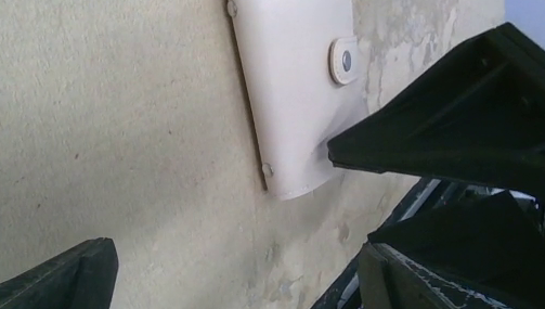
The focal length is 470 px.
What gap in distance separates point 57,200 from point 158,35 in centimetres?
7.1

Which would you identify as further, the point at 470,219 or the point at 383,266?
the point at 470,219

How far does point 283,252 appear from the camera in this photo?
248mm

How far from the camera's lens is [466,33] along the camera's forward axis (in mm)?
481

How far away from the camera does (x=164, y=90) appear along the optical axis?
17.9cm

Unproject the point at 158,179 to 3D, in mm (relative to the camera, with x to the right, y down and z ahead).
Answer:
(-44, 10, 179)

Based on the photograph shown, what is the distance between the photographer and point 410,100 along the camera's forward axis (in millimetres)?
202

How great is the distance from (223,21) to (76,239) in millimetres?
108

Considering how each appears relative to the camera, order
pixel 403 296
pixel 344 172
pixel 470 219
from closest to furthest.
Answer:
1. pixel 403 296
2. pixel 470 219
3. pixel 344 172

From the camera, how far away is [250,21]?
7.69 inches

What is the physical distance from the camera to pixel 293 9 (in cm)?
20.4

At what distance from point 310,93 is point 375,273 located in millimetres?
107

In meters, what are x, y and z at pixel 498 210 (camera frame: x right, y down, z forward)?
(0.115, 0.029, 0.239)

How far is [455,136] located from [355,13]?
0.459 ft

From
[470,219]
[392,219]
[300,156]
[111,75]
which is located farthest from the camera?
[392,219]

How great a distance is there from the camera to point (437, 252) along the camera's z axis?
0.777 feet

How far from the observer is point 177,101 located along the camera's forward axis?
0.604 feet

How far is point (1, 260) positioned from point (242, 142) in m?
0.112

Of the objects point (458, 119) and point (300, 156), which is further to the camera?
point (300, 156)

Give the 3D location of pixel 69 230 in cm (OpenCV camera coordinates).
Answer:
(-6.7, 2.5, 15.0)

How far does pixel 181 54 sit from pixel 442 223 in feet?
0.519

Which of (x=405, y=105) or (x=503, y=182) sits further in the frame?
(x=405, y=105)

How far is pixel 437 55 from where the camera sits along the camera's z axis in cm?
41.7
